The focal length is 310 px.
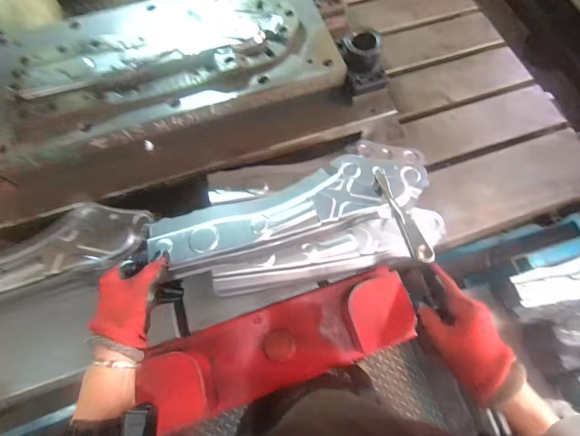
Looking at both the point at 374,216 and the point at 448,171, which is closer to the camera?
the point at 374,216

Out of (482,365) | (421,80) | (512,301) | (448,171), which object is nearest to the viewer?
(482,365)

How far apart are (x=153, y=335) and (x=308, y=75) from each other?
572 mm

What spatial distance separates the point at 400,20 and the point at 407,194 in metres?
0.721

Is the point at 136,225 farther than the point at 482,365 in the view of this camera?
Yes

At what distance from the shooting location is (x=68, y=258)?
53.8 cm

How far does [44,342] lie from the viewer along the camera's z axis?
1.021 m

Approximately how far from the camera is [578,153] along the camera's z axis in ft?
2.338

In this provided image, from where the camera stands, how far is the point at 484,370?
12.36 inches

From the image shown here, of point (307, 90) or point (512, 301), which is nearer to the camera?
point (307, 90)

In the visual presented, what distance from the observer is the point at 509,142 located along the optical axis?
0.743 metres

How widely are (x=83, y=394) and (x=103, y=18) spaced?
651 millimetres

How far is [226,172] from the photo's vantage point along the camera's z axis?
1.912 feet

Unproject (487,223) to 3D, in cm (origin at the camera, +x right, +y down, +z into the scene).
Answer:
(46.0, 1.3, 69.6)

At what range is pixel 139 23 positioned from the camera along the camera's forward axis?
23.33 inches

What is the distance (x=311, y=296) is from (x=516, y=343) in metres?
0.808

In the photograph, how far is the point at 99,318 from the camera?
14.50 inches

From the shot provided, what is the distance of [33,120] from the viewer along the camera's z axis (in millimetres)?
532

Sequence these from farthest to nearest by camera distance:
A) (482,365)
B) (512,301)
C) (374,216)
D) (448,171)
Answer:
(512,301) > (448,171) > (374,216) > (482,365)

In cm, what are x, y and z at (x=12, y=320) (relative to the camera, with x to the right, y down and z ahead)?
(-77.8, 28.7, 90.7)

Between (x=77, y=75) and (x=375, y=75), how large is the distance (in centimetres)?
52.6

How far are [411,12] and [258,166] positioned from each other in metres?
0.754

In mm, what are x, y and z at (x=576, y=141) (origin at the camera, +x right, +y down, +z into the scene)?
(705, -188, 720)
